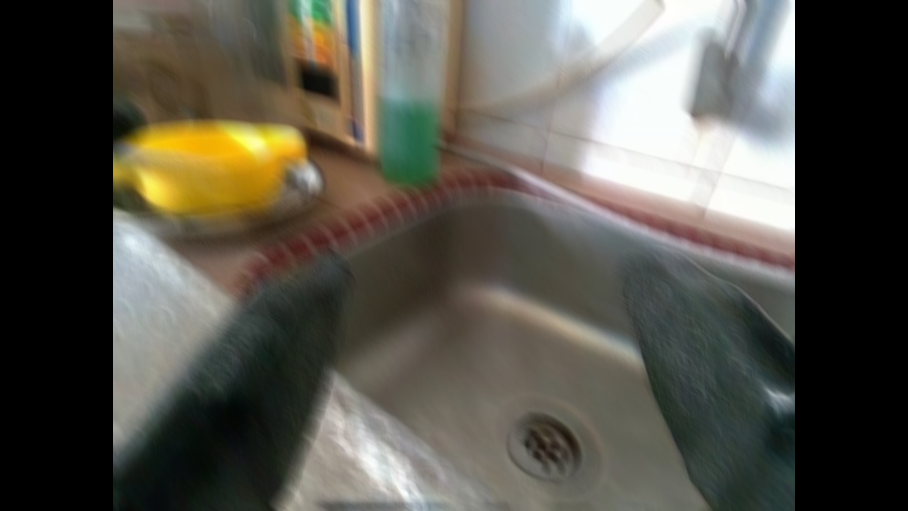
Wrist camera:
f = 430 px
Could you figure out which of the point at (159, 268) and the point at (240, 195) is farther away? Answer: the point at (240, 195)
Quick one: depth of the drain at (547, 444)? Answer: 37.7cm
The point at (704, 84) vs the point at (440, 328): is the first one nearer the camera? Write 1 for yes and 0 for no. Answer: 1
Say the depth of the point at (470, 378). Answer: 42.8cm
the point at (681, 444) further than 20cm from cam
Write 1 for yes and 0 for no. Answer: 0
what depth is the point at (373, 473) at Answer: 15.1cm
